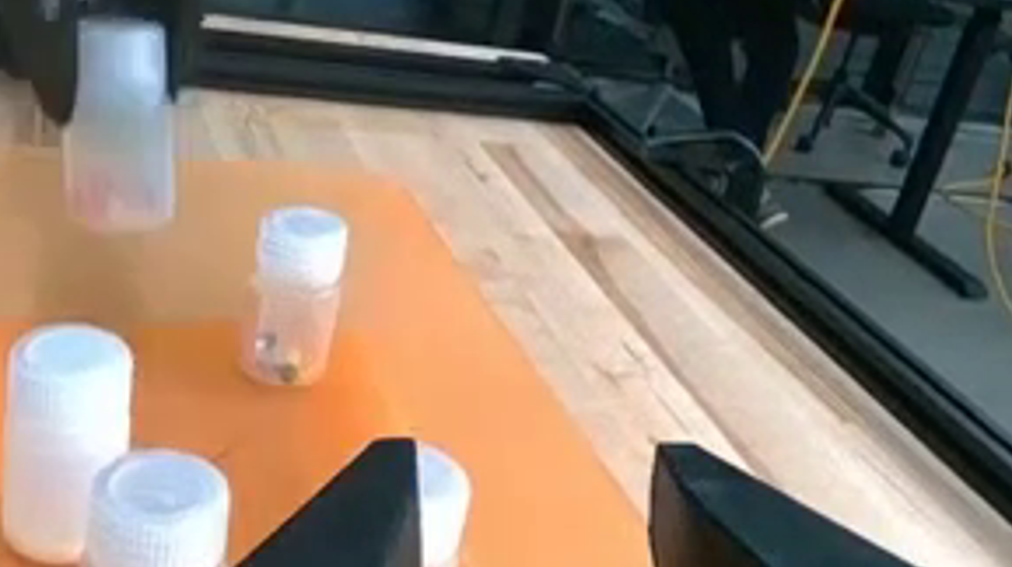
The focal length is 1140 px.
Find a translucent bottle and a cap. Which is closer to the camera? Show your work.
Translucent bottle: at (124, 113), depth ≈ 35.2 cm
Cap: at (155, 547), depth ≈ 24.9 cm
Compare the depths: 24.9 < 35.2
Closer to the camera: cap
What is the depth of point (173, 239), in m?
0.440
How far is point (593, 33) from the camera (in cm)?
331.4
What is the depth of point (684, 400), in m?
0.480
